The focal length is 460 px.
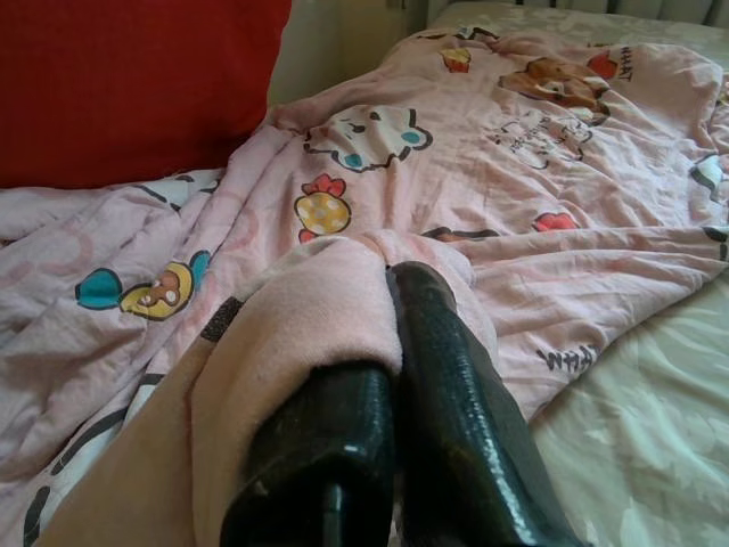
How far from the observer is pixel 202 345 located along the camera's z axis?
0.288 ft

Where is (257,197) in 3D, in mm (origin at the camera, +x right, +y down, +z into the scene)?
(-125, -88, 557)

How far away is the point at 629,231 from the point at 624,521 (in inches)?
11.69

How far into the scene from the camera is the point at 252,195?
560 mm

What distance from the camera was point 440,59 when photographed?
2.861ft

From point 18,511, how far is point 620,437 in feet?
1.504

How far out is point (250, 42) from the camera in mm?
581

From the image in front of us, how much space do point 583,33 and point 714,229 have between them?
2.416 feet

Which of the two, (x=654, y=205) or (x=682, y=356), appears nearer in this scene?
(x=682, y=356)

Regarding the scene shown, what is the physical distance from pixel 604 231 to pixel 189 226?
1.473 ft

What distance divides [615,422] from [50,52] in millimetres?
576

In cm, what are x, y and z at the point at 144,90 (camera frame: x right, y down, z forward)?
(-23.4, -19.4, 49.2)

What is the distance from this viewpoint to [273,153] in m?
0.667

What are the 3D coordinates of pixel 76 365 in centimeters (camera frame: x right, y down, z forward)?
(-22.8, 7.7, 36.6)

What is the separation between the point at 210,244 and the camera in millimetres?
472

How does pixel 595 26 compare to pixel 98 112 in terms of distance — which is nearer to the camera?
pixel 98 112

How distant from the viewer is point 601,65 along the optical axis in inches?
33.13

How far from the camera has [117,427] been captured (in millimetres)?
361

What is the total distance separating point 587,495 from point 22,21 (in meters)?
0.569

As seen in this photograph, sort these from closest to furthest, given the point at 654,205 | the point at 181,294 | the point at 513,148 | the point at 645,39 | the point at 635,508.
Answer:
the point at 635,508, the point at 181,294, the point at 654,205, the point at 513,148, the point at 645,39

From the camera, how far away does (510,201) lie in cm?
57.3

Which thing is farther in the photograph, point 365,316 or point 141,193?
point 141,193

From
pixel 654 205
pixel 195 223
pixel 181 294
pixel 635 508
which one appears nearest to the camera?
pixel 635 508
